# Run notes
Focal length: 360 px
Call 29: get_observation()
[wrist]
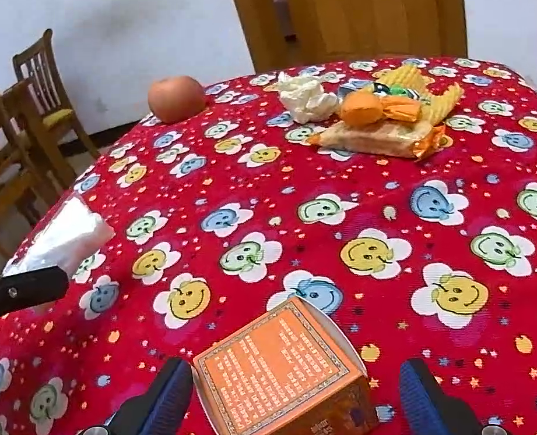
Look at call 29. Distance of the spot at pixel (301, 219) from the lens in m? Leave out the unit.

0.228

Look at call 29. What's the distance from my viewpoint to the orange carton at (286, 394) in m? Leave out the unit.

0.096

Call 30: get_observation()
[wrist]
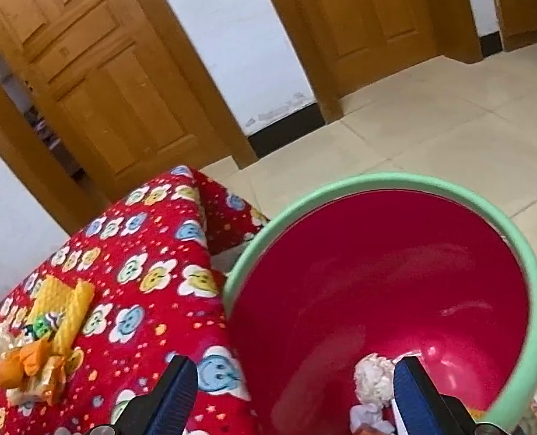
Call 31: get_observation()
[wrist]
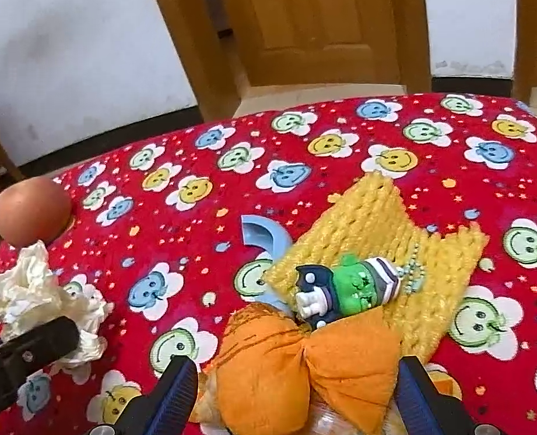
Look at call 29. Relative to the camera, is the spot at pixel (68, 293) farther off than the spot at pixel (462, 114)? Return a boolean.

False

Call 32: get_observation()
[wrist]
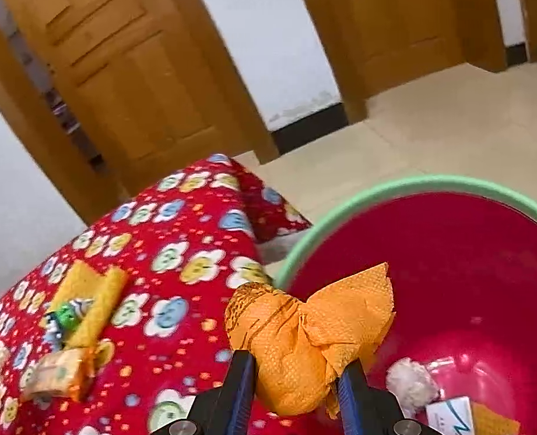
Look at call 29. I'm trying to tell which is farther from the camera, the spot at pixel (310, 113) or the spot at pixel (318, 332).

spot at pixel (310, 113)

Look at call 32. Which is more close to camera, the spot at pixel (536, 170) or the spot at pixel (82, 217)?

spot at pixel (536, 170)

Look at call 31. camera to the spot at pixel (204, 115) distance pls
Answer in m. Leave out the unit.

1.581

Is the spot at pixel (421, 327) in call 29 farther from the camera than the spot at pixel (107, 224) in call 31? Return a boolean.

False

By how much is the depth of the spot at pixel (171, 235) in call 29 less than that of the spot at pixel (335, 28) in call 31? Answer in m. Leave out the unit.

1.155

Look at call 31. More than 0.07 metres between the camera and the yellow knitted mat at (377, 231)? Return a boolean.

True

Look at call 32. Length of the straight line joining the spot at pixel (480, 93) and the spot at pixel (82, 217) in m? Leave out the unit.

1.979

